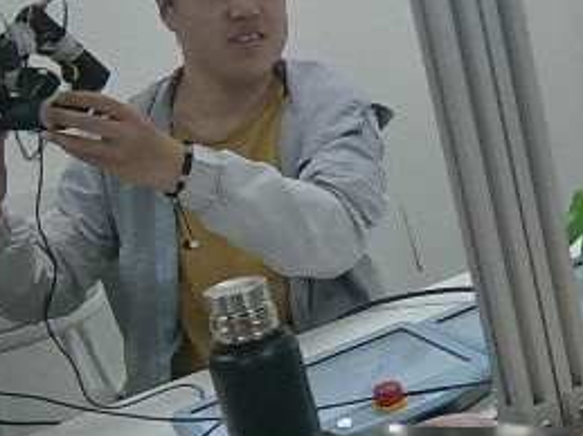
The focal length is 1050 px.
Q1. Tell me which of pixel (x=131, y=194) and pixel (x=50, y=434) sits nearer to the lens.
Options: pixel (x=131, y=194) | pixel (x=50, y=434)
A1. pixel (x=50, y=434)

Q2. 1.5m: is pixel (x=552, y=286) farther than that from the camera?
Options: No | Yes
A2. No

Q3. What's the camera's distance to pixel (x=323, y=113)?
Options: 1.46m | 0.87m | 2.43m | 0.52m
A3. 1.46m

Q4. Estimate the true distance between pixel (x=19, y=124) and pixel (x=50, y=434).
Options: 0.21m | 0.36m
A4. 0.36m

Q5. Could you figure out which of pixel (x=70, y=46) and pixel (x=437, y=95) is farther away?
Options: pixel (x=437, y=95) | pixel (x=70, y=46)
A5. pixel (x=70, y=46)

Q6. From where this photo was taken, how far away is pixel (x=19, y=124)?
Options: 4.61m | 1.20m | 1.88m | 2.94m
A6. 1.20m

